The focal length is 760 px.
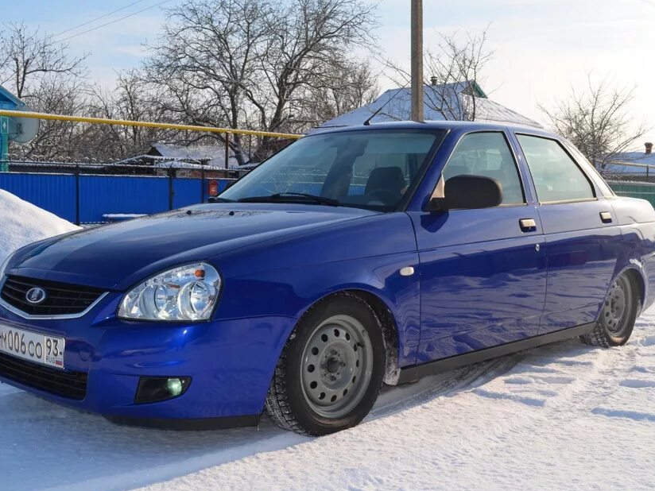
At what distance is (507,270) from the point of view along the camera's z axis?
416 cm

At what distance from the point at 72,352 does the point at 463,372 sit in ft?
8.22

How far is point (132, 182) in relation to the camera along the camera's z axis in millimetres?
15525

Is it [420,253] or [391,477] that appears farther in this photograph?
[420,253]

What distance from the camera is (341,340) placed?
3.41 metres

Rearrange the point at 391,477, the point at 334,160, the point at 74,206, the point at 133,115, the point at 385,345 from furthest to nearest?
1. the point at 133,115
2. the point at 74,206
3. the point at 334,160
4. the point at 385,345
5. the point at 391,477

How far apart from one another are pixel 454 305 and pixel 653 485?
1310mm

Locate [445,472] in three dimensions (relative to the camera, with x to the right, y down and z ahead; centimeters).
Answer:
(46, 89, 298)

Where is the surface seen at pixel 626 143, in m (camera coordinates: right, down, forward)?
(10.28, -3.51, 26.05)

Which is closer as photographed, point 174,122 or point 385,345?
point 385,345

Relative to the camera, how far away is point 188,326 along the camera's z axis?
9.56ft

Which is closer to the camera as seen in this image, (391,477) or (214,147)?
(391,477)

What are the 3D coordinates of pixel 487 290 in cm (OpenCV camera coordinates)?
(85, 24, 405)

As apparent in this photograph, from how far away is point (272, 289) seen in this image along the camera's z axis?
309 cm

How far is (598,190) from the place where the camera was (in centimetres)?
531

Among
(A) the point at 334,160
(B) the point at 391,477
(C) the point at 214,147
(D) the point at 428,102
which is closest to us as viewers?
(B) the point at 391,477

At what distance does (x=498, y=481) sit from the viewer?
288 cm

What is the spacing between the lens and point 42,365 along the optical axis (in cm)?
316

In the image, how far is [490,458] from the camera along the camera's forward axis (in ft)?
10.3

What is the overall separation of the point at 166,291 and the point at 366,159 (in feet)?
5.46

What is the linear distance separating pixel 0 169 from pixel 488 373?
14.0 m

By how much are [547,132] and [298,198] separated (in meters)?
2.03

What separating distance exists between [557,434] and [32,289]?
243 cm
